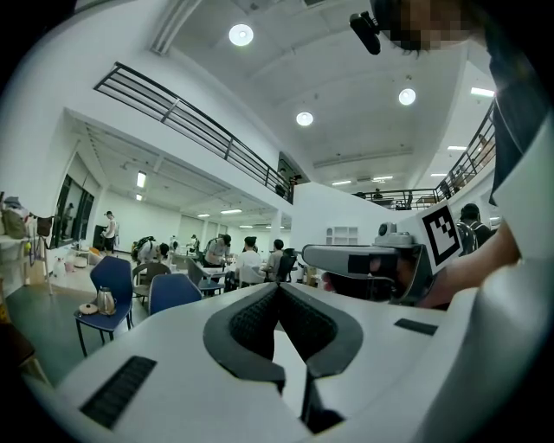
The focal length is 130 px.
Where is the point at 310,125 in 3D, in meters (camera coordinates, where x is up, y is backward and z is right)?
(4.071, -4.842, 1.398)

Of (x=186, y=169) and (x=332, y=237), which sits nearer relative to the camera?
(x=186, y=169)

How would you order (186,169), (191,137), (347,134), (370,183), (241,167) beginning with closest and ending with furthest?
(191,137), (186,169), (241,167), (347,134), (370,183)

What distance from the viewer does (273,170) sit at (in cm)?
453.0

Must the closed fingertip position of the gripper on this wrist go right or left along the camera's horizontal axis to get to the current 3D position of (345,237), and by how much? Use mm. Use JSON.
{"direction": "right", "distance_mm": 2143}

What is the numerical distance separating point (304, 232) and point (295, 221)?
58.9cm

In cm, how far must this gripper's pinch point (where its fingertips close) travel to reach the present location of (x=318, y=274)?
423.4

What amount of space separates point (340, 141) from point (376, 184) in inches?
190.62

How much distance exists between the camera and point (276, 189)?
497.7 cm

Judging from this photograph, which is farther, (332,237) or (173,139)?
(332,237)

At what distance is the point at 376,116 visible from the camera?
148.04 inches

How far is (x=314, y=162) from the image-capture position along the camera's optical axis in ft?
23.43

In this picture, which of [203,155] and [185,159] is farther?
[203,155]

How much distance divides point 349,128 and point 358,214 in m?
3.99

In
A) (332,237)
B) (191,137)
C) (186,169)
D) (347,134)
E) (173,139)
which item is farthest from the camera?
(347,134)

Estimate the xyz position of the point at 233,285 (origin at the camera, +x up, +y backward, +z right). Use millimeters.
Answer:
(-1284, -2305, -865)

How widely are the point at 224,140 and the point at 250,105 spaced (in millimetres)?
1750

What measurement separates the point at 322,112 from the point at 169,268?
6573mm

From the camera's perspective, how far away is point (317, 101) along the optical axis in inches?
148.24

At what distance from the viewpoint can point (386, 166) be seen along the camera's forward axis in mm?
6312

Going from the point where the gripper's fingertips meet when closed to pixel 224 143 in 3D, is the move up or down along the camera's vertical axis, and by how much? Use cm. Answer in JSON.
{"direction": "up", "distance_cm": 206.4}

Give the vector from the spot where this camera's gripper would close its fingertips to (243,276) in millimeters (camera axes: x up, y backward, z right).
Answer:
(-858, -1858, -558)

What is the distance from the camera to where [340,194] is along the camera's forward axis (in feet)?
14.27

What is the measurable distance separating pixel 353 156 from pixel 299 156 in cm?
320.9

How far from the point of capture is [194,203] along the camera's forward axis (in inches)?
192.79

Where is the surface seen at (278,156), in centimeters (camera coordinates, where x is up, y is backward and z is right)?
(268.4, -515.7, 1.7)

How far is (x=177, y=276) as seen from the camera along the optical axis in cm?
88.0
